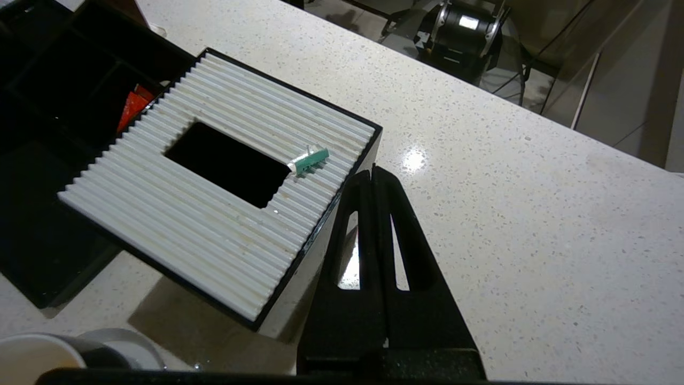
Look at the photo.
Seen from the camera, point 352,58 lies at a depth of 17.5 inches.
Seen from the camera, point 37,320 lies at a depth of 11.6 inches.
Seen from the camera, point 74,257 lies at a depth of 11.8 inches.
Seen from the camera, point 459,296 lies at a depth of 12.5 inches.
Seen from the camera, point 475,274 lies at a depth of 12.9 inches.
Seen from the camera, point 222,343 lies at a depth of 11.4 inches.
